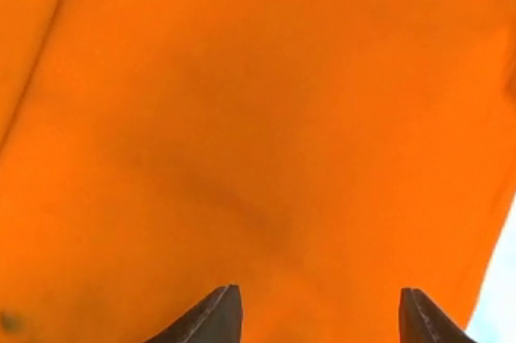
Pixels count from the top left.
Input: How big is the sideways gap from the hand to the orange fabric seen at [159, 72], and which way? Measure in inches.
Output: left by 1.9 inches
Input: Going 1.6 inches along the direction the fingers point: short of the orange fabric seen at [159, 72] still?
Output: yes
